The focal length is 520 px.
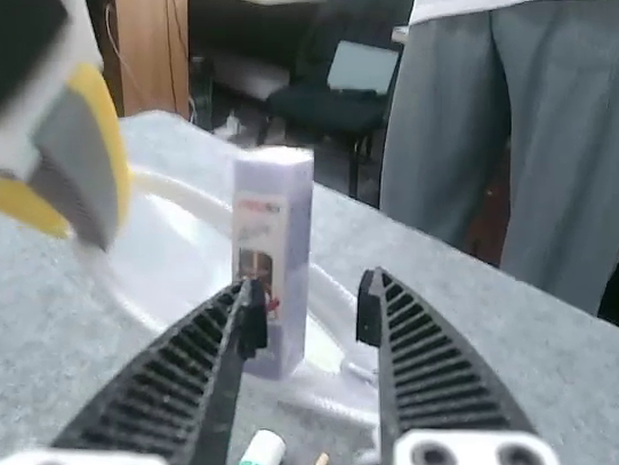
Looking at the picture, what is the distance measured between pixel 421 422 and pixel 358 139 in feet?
4.924

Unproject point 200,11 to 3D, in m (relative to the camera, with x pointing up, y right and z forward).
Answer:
(0.860, -0.425, 2.009)

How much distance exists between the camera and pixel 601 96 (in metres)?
0.605

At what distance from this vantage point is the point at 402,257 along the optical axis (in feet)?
1.768

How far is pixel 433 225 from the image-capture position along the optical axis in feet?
2.891

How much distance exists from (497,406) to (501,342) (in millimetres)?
387

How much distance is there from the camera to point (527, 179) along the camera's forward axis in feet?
2.315

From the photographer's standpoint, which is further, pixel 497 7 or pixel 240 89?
pixel 240 89

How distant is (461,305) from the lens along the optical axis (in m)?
0.484

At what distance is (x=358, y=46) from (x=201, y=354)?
1.680 m

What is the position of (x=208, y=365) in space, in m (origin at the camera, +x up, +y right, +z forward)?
(-0.026, -0.020, 0.104)

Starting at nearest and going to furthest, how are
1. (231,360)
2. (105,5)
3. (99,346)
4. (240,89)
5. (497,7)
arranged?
(231,360)
(99,346)
(497,7)
(105,5)
(240,89)

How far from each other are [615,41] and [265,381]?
59.8cm

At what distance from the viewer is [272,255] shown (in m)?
0.144

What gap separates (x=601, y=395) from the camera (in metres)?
0.410

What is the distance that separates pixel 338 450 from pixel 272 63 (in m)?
1.871

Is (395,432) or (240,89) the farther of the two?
(240,89)

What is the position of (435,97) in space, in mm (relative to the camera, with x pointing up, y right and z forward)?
(199, 186, 763)

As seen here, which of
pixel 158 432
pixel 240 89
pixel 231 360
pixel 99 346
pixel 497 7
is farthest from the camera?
pixel 240 89

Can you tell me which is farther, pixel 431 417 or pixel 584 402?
pixel 584 402

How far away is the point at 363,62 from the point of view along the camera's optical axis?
165.3 cm

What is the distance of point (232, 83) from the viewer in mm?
2153

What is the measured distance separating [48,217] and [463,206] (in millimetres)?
789
